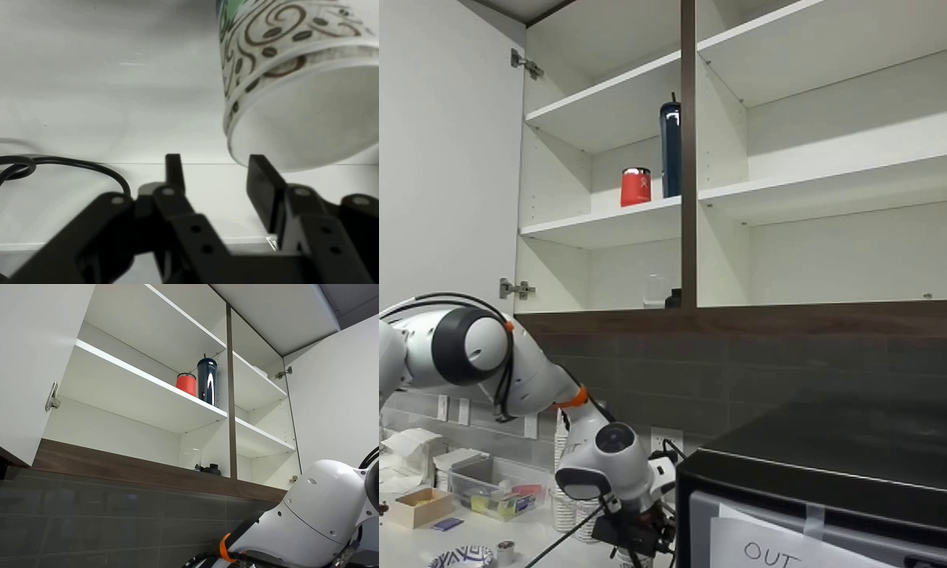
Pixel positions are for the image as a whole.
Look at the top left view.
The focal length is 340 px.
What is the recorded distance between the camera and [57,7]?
0.755 ft

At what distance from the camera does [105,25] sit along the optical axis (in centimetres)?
24.9

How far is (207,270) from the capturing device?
0.259 feet

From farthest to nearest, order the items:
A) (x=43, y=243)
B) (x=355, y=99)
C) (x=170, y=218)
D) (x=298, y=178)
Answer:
1. (x=298, y=178)
2. (x=43, y=243)
3. (x=355, y=99)
4. (x=170, y=218)

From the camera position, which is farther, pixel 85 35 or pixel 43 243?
pixel 43 243

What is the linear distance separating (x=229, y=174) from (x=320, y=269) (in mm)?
387

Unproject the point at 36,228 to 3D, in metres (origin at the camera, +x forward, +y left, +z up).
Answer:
(0.367, 0.174, -0.098)

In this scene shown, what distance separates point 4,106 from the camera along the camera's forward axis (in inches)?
12.27

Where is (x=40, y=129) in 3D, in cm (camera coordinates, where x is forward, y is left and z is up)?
(35.0, 16.1, 1.4)

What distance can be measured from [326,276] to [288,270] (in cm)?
1.4

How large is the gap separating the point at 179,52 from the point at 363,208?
0.201 meters

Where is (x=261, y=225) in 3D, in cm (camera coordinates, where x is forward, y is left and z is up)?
(44.3, -9.0, -10.7)

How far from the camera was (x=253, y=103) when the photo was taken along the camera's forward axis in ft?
0.487

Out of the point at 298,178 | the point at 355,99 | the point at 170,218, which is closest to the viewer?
the point at 170,218

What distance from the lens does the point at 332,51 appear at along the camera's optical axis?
0.458 ft

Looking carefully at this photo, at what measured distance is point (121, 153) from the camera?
1.361 ft

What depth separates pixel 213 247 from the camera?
0.090m

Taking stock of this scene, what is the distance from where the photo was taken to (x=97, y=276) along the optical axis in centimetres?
9.9

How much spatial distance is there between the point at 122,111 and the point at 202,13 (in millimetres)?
134

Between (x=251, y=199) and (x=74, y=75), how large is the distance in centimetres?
19.8

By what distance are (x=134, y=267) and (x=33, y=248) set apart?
0.116 meters

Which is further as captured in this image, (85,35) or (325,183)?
(325,183)
